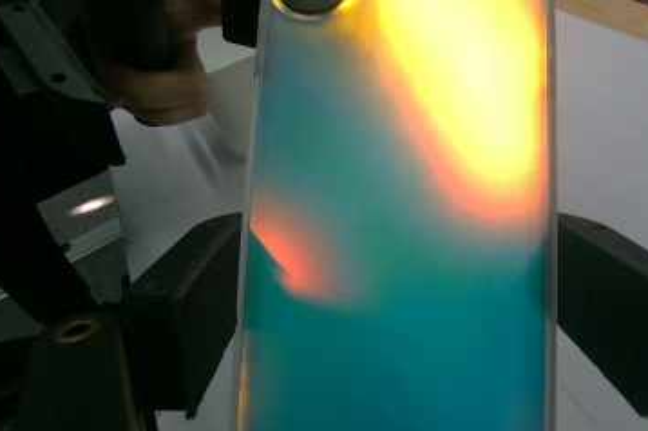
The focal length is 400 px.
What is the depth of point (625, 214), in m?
0.262
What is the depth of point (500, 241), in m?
0.083
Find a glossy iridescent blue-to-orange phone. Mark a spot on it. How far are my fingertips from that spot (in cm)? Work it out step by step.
Where the fingertips would meet: at (388, 239), depth ≈ 11.2 cm
Glossy iridescent blue-to-orange phone: at (397, 330), depth ≈ 8.1 cm
Ahead = object depth − fingertip depth = 8.1 − 11.2 = -3.1 cm
Right of the fingertips ≈ -0.1 cm
Down from the fingertips ≈ 1.7 cm
Straight-line distance = √(ahead² + right² + down²) = √((-3.1)² + (-0.1)² + 1.7²) = 3.5 cm
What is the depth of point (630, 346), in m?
0.071
